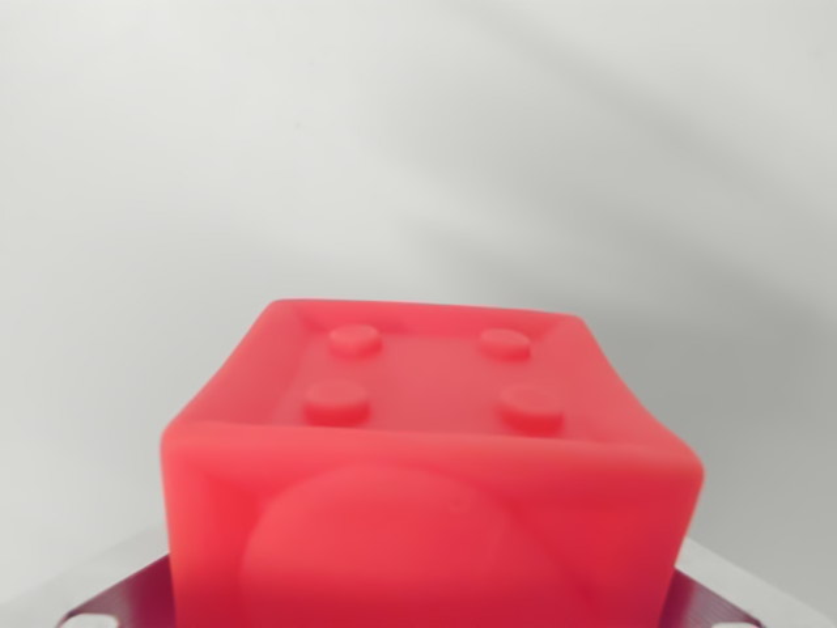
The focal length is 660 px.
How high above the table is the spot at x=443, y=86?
roughly 0.0 inches
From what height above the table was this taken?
roughly 9.2 inches
